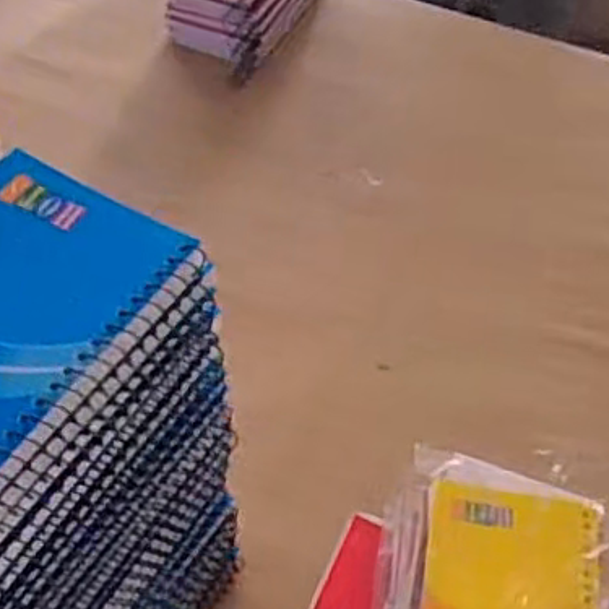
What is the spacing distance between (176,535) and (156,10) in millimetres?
544

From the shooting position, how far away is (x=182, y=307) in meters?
0.304

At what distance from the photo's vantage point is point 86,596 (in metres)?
0.347

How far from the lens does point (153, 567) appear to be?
396mm

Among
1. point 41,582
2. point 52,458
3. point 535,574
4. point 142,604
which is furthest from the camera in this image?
point 535,574

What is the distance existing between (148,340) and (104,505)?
2.73 inches

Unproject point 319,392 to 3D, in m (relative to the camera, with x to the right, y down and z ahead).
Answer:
(0.008, 0.055, 0.597)

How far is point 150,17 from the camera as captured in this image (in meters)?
0.809

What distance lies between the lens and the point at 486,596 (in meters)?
0.452

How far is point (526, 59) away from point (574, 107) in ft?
0.239

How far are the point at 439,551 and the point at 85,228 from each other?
0.256m

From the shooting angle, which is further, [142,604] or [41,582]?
[142,604]

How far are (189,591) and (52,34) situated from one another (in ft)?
1.809

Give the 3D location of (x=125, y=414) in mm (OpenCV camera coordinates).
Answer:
(-59, 36, 307)

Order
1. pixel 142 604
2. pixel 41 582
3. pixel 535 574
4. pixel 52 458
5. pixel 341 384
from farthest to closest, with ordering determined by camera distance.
pixel 341 384 → pixel 535 574 → pixel 142 604 → pixel 41 582 → pixel 52 458

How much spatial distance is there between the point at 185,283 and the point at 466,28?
662 mm

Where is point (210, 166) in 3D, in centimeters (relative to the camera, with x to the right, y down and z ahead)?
(-7.0, -10.2, 69.2)

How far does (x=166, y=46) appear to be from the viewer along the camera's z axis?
0.802 meters

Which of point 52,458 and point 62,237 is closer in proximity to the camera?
point 52,458

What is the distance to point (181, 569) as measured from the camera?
0.428 metres

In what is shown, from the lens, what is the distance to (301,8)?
2.656 feet

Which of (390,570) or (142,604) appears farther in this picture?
(390,570)

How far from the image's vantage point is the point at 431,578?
0.461 metres
